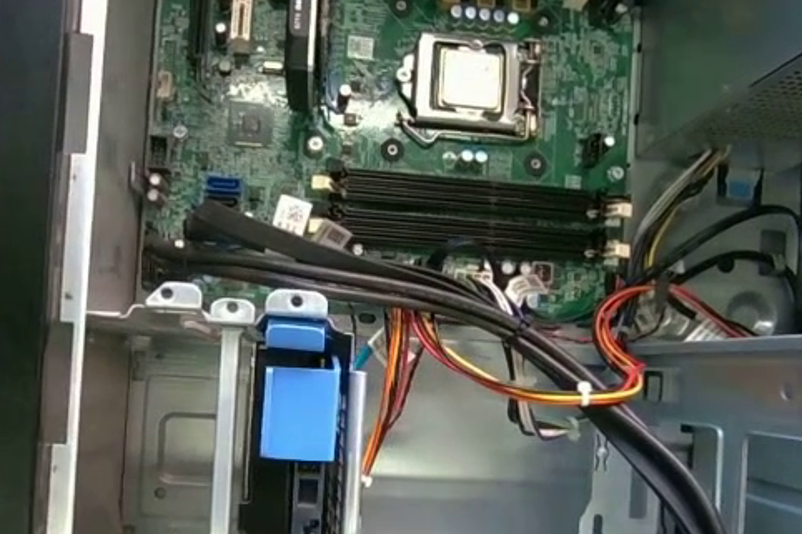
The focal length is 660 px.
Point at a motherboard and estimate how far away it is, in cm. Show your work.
Location: (400, 108)
Edges: (152, 113), (628, 137)
Size in pixels = sqrt((628 - 152)**2 + (137 - 113)**2) = 477 px
Real size ~ 24.4 cm
Depth = focal length * real size / size in pixels = 660 * 24.4 / 477 = 33.8 cm
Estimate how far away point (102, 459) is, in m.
0.288
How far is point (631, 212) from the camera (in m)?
0.353
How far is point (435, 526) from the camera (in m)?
0.348
